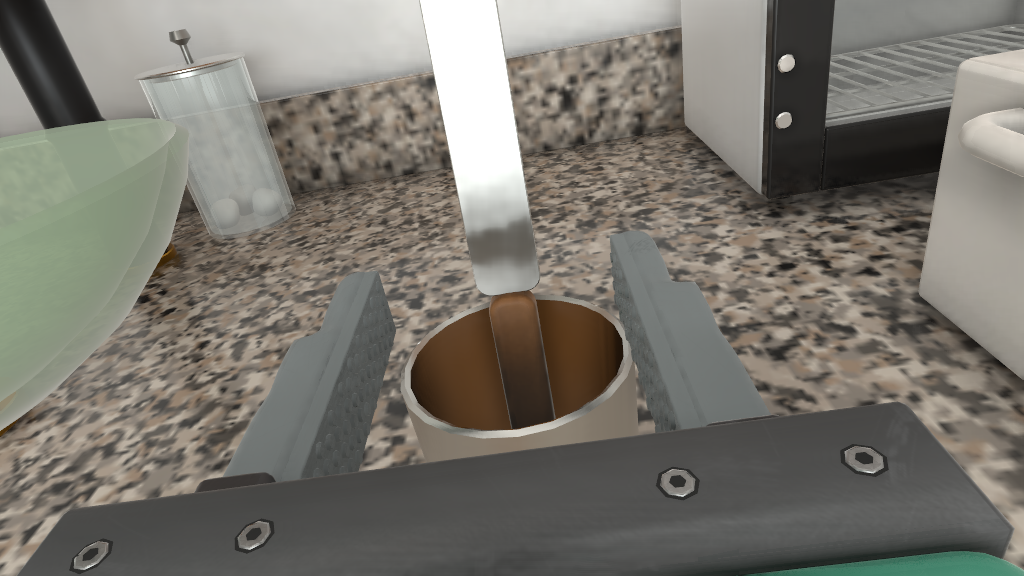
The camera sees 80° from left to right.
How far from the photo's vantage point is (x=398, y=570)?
66 millimetres

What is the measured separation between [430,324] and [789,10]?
28.5 cm

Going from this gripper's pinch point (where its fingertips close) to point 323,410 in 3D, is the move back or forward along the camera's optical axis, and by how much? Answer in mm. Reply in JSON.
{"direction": "back", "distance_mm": 51}

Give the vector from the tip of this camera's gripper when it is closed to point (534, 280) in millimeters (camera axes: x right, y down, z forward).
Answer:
(11, -1, 37)

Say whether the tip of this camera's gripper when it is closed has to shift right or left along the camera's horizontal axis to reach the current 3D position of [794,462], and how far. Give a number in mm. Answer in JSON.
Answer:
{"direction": "right", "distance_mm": 36}

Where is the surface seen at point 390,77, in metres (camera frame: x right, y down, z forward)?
(-0.126, -0.218, 0.632)

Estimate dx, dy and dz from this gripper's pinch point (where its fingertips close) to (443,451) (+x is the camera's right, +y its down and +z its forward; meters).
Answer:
(-0.015, 0.046, 0.004)

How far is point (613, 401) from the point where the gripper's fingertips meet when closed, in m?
0.044

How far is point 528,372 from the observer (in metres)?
0.208

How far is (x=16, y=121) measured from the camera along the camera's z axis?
64.8 centimetres

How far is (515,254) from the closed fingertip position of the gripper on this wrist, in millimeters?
36

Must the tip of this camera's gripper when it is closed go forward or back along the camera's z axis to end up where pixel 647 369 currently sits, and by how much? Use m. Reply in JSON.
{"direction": "back", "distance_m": 0.044}

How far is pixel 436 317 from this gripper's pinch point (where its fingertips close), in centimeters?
22.6

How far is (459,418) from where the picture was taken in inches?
8.75

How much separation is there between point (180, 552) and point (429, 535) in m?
0.031

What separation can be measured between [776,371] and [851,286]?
0.091 m

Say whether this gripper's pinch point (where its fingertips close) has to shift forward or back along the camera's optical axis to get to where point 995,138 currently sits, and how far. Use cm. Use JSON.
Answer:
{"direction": "forward", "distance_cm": 4.4}

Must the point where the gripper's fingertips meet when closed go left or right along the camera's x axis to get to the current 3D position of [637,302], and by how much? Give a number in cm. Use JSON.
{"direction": "right", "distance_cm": 3.0}

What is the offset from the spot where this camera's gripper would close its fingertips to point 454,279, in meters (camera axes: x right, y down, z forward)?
(-0.037, -0.005, 0.263)

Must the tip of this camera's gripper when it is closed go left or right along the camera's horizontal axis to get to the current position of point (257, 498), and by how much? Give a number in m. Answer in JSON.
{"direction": "left", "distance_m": 0.029}
